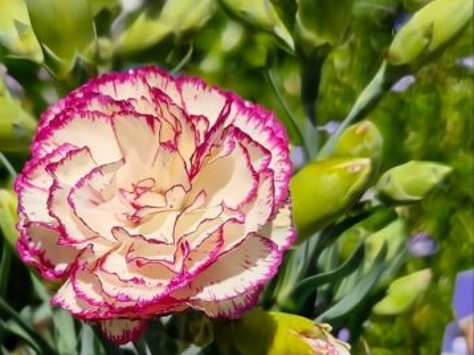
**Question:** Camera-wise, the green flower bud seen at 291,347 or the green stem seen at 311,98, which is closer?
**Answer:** the green flower bud

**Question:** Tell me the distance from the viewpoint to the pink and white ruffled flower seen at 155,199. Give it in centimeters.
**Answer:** 27.7 cm

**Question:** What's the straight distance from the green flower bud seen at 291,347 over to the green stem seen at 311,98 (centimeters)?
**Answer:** 7.3 cm

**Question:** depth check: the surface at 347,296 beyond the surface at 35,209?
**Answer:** yes

